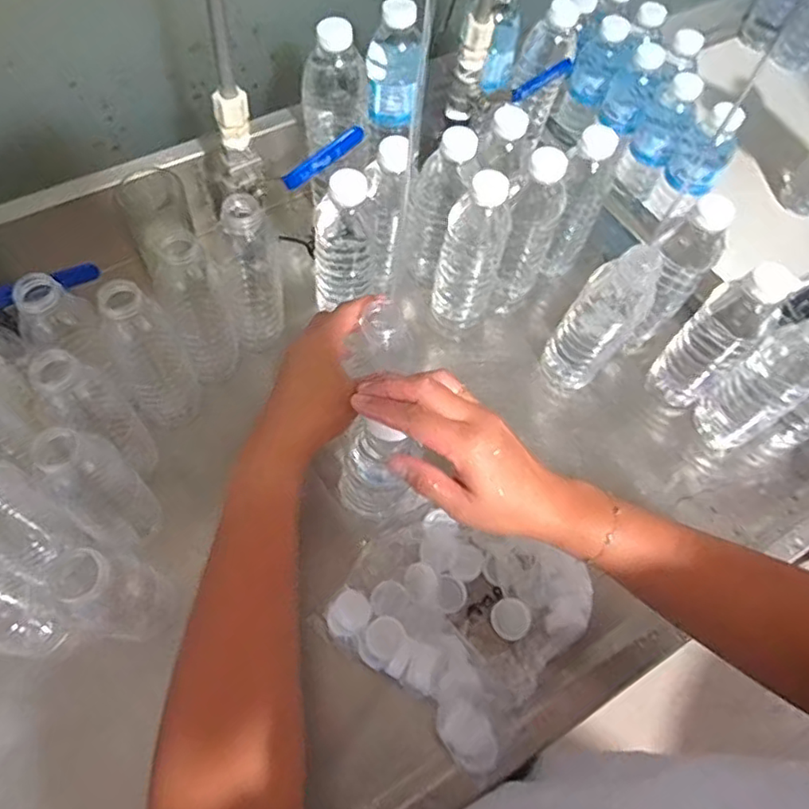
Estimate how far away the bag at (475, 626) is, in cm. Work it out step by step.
Opposite edges: (582, 563), (452, 759)
Actual size ~ 19.3 cm
Apparent size = sqrt((582 - 452)**2 + (759 - 563)**2) = 235 px
Focal length ~ 620 px
Depth = focal length * actual size / apparent size = 620 * 19.3 / 235 = 50.9 cm
